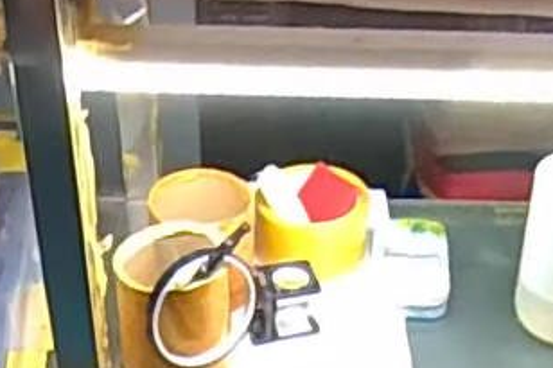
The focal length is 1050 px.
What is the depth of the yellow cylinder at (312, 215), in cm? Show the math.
Edges: (320, 161), (320, 281)
True size: about 10.1 cm
Apparent size = 281 - 161 = 120 px
Depth = focal length * true size / apparent size = 1050 * 10.1 / 120 = 88.4 cm
